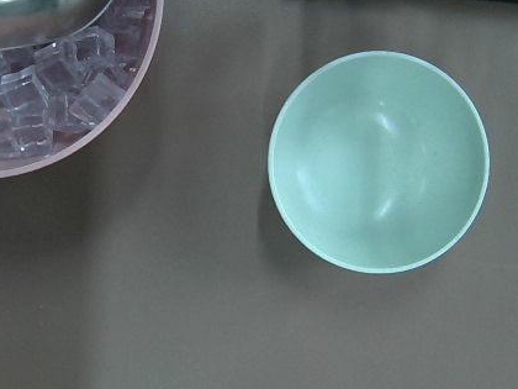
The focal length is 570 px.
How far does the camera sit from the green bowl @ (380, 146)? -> 39.5 cm
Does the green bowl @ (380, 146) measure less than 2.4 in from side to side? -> Nope
